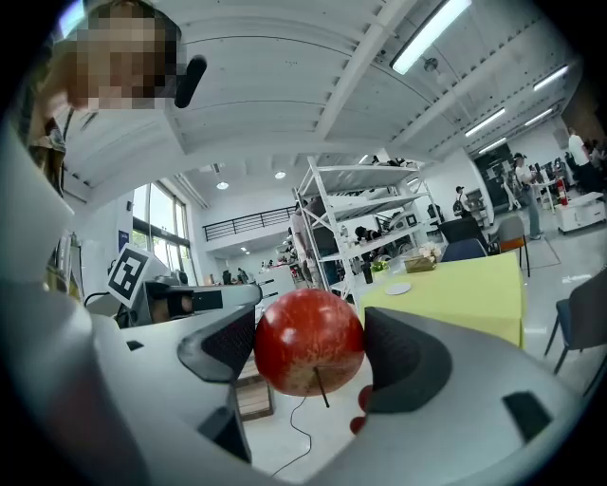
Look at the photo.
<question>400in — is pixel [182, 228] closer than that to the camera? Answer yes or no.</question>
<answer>yes</answer>
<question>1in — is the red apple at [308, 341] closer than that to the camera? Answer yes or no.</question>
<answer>no</answer>
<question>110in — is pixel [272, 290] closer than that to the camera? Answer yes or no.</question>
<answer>yes</answer>
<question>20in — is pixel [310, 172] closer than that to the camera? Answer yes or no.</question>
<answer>no</answer>
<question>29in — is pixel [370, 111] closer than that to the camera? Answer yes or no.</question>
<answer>no</answer>
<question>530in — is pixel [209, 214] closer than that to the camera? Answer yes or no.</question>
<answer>yes</answer>
